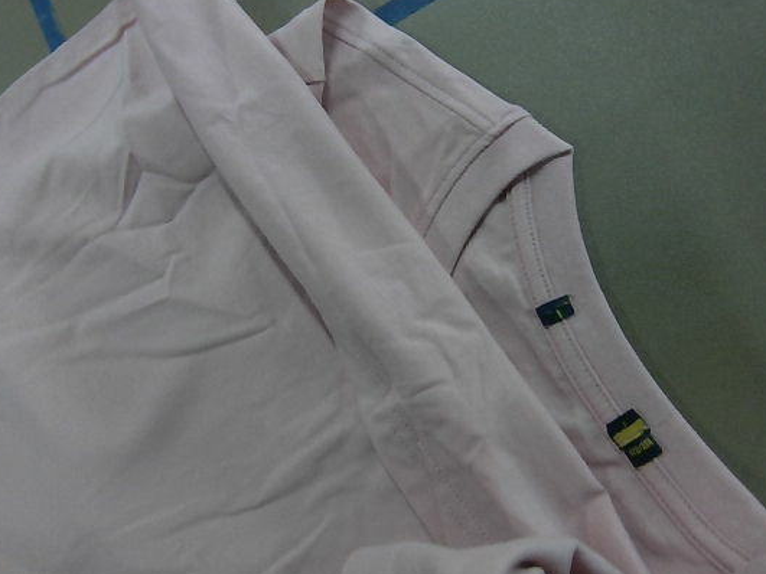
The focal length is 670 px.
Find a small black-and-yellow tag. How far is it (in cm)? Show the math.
Position in the image: (629, 430)
Edges: (619, 417), (648, 460)
Span in pixels = sqrt((648 - 619)**2 + (460 - 417)**2) = 52 px
Physical span ~ 1.7 cm
Distance from the camera = focal length * physical span / span in pixels = 670 * 1.7 / 52 = 21.9 cm
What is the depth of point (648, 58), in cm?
24.1
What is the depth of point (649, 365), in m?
0.23
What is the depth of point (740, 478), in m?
0.22
